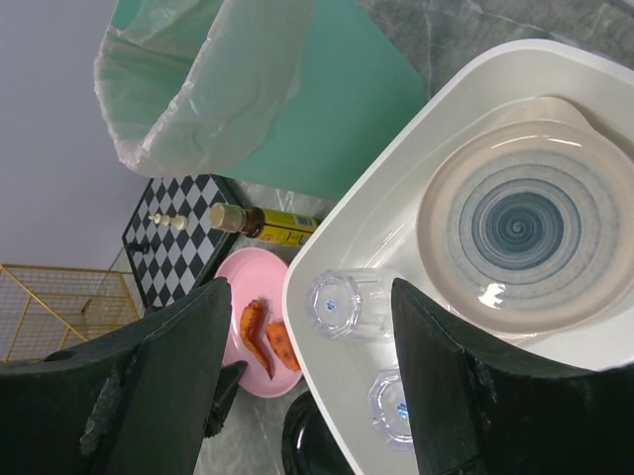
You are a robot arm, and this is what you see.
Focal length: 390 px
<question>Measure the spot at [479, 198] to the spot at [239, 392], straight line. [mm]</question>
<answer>Around 438 mm.</answer>
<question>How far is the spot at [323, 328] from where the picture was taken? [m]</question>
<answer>Around 0.376 m.</answer>
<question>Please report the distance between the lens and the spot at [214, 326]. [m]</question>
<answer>Around 0.125 m.</answer>
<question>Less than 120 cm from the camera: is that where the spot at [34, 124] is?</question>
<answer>Yes.</answer>
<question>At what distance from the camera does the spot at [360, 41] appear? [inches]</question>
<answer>Around 12.6 in.</answer>
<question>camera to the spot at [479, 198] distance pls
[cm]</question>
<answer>Around 36.7 cm.</answer>
